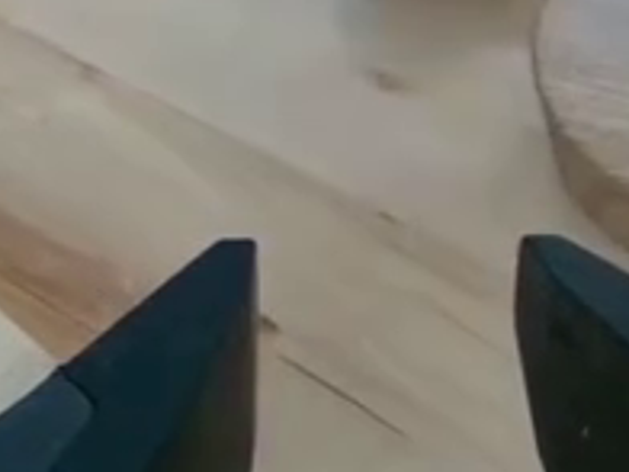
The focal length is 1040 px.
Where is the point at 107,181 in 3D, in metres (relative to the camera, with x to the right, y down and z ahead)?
(-0.072, -0.020, 0.369)

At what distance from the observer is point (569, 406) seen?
96mm

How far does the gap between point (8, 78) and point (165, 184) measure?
4.47 inches

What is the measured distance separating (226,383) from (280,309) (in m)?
0.23

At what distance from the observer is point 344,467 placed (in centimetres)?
27.2

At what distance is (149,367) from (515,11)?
292 millimetres

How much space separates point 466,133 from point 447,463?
10.6cm

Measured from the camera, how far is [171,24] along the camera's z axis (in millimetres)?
411

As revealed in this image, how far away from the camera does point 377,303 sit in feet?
0.98

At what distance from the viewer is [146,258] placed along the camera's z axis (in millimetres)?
341

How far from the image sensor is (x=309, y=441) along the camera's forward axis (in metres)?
0.28

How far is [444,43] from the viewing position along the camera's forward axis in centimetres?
35.0

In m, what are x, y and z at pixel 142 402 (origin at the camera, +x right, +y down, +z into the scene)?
(-0.011, 0.011, 0.072)

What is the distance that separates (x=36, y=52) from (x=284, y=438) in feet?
0.73

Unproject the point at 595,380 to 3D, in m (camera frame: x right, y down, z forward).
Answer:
(0.023, 0.012, 0.090)

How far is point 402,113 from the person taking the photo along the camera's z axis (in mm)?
338

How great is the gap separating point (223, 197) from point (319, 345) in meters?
0.07

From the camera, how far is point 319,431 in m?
0.28
